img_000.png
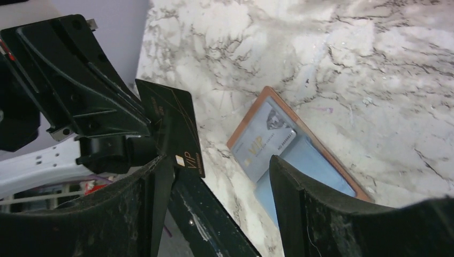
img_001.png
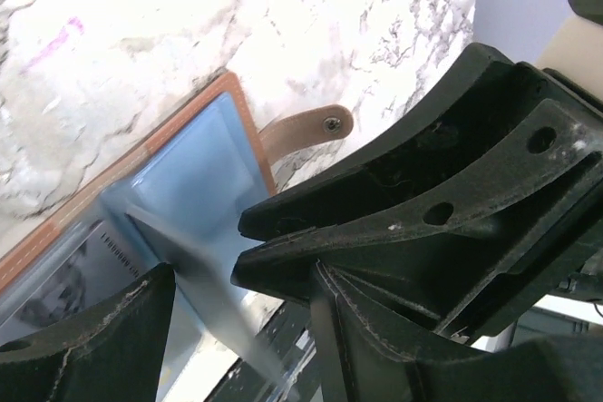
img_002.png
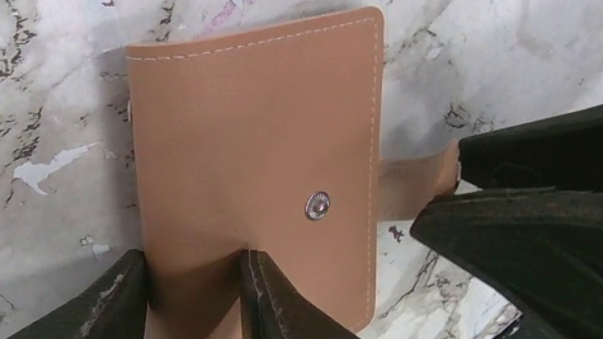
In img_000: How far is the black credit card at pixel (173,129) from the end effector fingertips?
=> 53 mm.
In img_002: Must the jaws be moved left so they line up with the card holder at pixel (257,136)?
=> No.
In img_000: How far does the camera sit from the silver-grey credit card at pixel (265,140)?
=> 267 mm.
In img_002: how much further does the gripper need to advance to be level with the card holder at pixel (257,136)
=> 19 mm.
